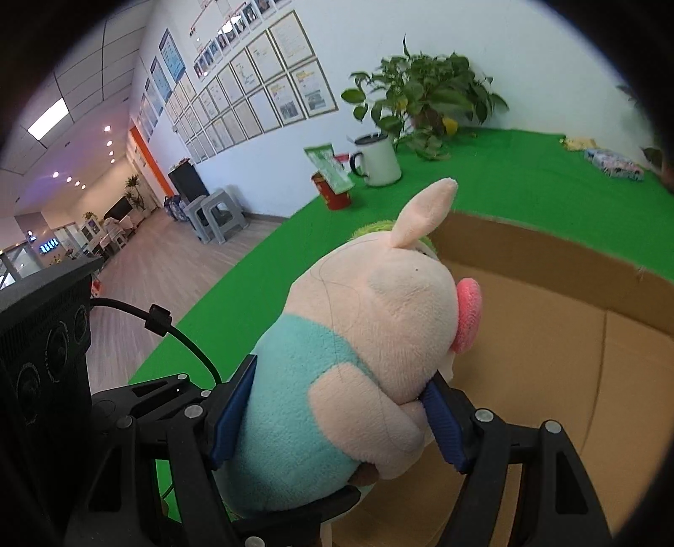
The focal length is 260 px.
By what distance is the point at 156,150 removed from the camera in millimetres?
3035

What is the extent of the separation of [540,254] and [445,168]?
386 mm

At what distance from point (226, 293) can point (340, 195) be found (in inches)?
11.65

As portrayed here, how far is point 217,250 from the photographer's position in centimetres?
226.6

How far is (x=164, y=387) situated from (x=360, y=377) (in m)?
0.120

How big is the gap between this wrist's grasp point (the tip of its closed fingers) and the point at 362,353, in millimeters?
39

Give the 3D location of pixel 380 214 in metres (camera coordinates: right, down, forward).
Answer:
(0.075, -0.136, 0.456)

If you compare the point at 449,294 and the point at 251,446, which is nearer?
the point at 251,446

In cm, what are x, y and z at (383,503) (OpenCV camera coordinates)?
(3.5, 16.9, 15.0)

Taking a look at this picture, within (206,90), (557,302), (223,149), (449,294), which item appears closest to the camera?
(449,294)

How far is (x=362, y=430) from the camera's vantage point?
8.0 cm

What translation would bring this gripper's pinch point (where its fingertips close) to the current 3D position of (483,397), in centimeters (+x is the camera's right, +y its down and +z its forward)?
(12.2, 5.6, 5.5)

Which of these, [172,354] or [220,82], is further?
[220,82]

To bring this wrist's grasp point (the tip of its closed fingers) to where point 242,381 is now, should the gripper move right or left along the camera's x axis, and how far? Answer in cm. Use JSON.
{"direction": "left", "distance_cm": 3.9}

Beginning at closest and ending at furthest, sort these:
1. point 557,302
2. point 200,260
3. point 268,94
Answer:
point 557,302 < point 268,94 < point 200,260

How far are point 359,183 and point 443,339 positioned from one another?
1.874ft

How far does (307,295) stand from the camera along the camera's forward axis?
0.114m

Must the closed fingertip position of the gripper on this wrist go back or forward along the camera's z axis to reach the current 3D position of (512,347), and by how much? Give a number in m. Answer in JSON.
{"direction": "forward", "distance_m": 0.073}

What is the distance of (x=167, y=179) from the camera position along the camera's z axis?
3650 mm

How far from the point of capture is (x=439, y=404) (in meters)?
0.082

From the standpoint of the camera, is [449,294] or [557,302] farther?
[557,302]

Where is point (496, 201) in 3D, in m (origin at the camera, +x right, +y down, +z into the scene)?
(0.278, -0.155, 0.378)

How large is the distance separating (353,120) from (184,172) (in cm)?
247.9

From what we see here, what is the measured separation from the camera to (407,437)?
3.33 inches

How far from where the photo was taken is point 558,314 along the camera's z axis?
7.84 inches

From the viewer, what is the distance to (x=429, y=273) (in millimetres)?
103

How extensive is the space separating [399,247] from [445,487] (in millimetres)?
182
